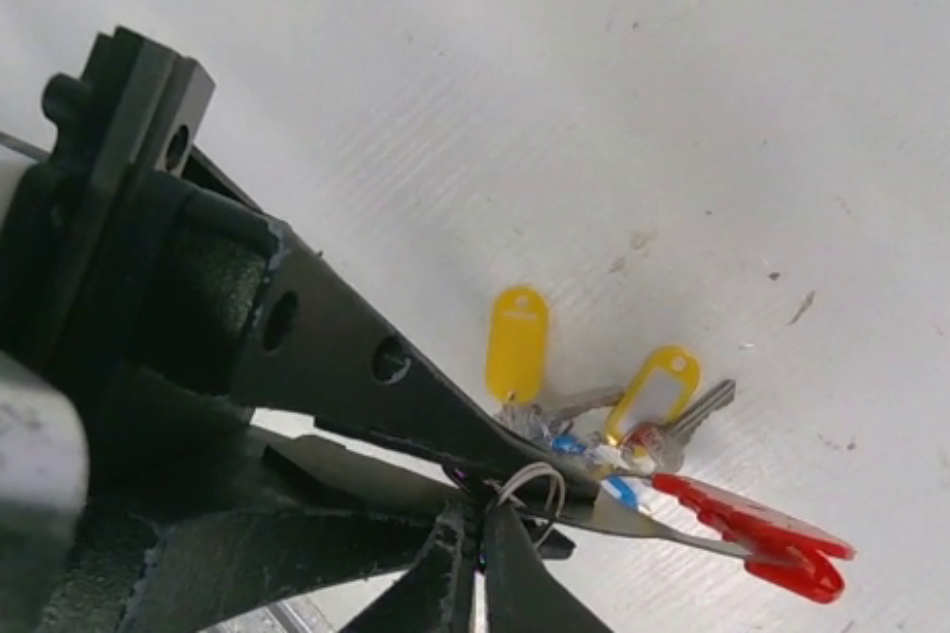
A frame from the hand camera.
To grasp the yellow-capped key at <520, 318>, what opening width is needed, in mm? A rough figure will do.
around 23 mm
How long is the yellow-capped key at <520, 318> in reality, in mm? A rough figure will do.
around 46 mm
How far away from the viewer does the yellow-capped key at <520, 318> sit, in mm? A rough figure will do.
around 322 mm
